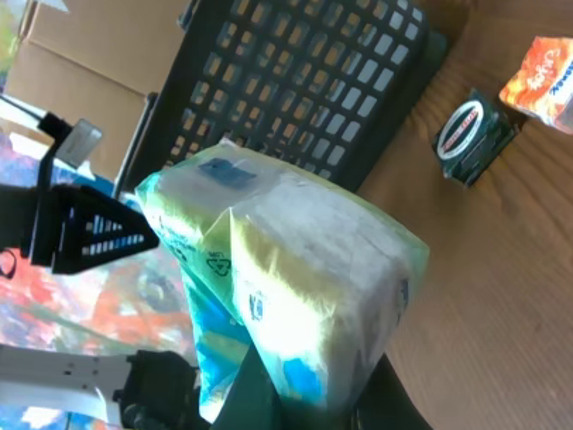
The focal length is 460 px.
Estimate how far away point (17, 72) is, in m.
0.900
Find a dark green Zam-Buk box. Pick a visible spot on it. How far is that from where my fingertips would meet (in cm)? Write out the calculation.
Where the fingertips would meet: pixel (299, 363), depth ≈ 9.5 cm
Dark green Zam-Buk box: pixel (479, 131), depth ≈ 35.7 cm
Ahead = object depth - fingertip depth = 35.7 - 9.5 = 26.2 cm
Right of the fingertips ≈ 14.0 cm
Down from the fingertips ≈ -8.4 cm
Straight-line distance = √(ahead² + right² + down²) = √(26.2² + 14.0² + (-8.4)²) = 30.9 cm
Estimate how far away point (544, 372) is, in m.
0.248
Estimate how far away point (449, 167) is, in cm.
37.7
